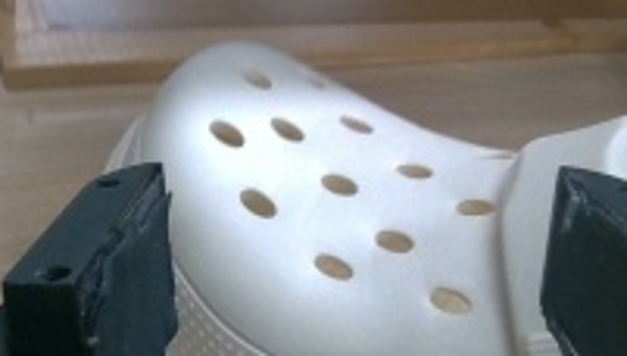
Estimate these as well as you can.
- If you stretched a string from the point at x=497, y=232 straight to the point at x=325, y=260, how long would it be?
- Close to 41 millimetres.
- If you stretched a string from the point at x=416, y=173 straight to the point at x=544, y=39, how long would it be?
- Close to 246 millimetres.
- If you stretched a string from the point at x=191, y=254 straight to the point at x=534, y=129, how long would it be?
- Close to 232 millimetres.
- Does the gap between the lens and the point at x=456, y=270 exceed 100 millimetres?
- Yes
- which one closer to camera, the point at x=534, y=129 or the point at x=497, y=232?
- It looks like the point at x=497, y=232 is nearer.
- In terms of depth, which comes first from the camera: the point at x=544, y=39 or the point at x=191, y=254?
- The point at x=191, y=254, by the look of it.
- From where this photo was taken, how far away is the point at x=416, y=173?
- The depth is 181 millimetres.
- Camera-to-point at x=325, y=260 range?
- It's roughly 158 millimetres from the lens.
